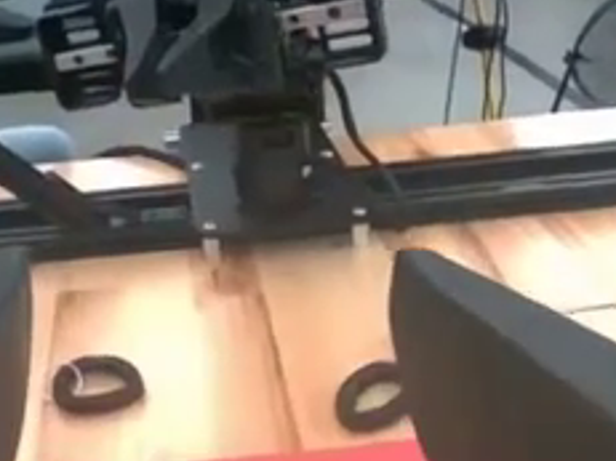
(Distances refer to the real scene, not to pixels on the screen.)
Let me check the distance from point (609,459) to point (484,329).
1.9 centimeters
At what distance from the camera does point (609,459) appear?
7.3 centimeters
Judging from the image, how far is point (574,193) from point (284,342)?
27.0 centimeters
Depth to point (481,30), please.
130.6 centimeters
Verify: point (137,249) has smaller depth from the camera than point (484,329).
no
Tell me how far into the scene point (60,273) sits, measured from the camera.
59.8 centimeters
